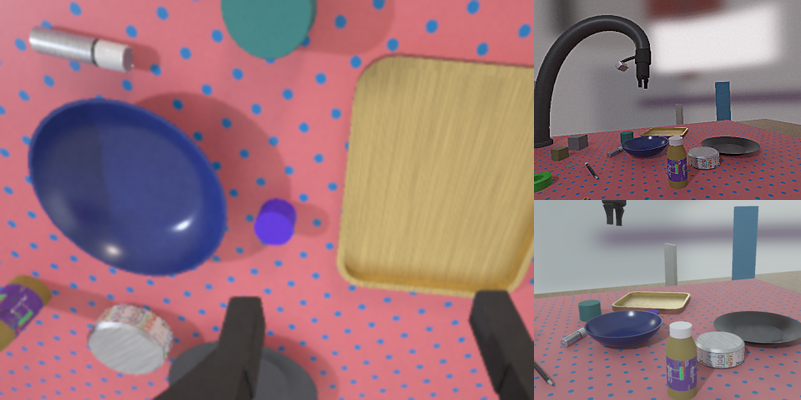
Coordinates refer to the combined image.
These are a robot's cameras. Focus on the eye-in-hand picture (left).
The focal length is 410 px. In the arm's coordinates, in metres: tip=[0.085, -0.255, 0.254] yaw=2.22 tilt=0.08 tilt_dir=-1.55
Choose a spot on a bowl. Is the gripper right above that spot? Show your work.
Bowl: at (126, 187)
Where the gripper would land: (363, 102)
Offset right in the image ≈ -0.210 m
Offset up in the image ≈ -0.072 m
Image right, in the arm's axes = (cos(yaw), sin(yaw)) = (cos(2.22), sin(2.22)) = (-0.605, 0.797)
Image up, in the arm's axes = (-sin(yaw), cos(yaw)) = (-0.797, -0.605)
Move = offset right * image right + offset up * image up = -0.210 * (-0.605, 0.797) + (-0.072) * (-0.797, -0.605) = (0.184, -0.124) m
Goal = tip + move = (0.085, -0.255) + (0.184, -0.124) = (0.269, -0.379) m
Length of the move = sqrt(0.184^2 + (-0.124)^2) = 0.222 m
Lined up (within 0.02 m)? 0.222 >= 0.02, so no
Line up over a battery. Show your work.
Battery: at (82, 48)
Where the gripper would land: (363, 102)
Offset right in the image ≈ -0.199 m
Offset up in the image ≈ 0.043 m
Image right, in the arm's axes = (cos(yaw), sin(yaw)) = (cos(2.22), sin(2.22)) = (-0.605, 0.797)
Image up, in the arm's axes = (-sin(yaw), cos(yaw)) = (-0.797, -0.605)
Move = offset right * image right + offset up * image up = -0.199 * (-0.605, 0.797) + 0.043 * (-0.797, -0.605) = (0.086, -0.185) m
Goal = tip + move = (0.085, -0.255) + (0.086, -0.185) = (0.171, -0.440) m
Length of the move = sqrt(0.086^2 + (-0.185)^2) = 0.204 m
Already lined up (within 0.02 m)? 0.204 >= 0.02, so no
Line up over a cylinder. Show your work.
Cylinder: at (268, 4)
Where the gripper would land: (363, 102)
Offset right in the image ≈ -0.059 m
Offset up in the image ≈ 0.068 m
Image right, in the arm's axes = (cos(yaw), sin(yaw)) = (cos(2.22), sin(2.22)) = (-0.605, 0.797)
Image up, in the arm's axes = (-sin(yaw), cos(yaw)) = (-0.797, -0.605)
Move = offset right * image right + offset up * image up = -0.059 * (-0.605, 0.797) + 0.068 * (-0.797, -0.605) = (-0.019, -0.088) m
Goal = tip + move = (0.085, -0.255) + (-0.019, -0.088) = (0.066, -0.343) m
Length of the move = sqrt((-0.019)^2 + (-0.088)^2) = 0.090 m
Already lined up (within 0.02 m)? 0.090 >= 0.02, so no
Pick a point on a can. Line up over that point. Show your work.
Can: at (131, 339)
Where the gripper would land: (363, 102)
Offset right in the image ≈ -0.244 m
Offset up in the image ≈ -0.235 m
Image right, in the arm's axes = (cos(yaw), sin(yaw)) = (cos(2.22), sin(2.22)) = (-0.605, 0.797)
Image up, in the arm's axes = (-sin(yaw), cos(yaw)) = (-0.797, -0.605)
Move = offset right * image right + offset up * image up = -0.244 * (-0.605, 0.797) + (-0.235) * (-0.797, -0.605) = (0.335, -0.052) m
Goal = tip + move = (0.085, -0.255) + (0.335, -0.052) = (0.420, -0.307) m
Length of the move = sqrt(0.335^2 + (-0.052)^2) = 0.339 m
Already lined up (within 0.02 m)? 0.339 >= 0.02, so no
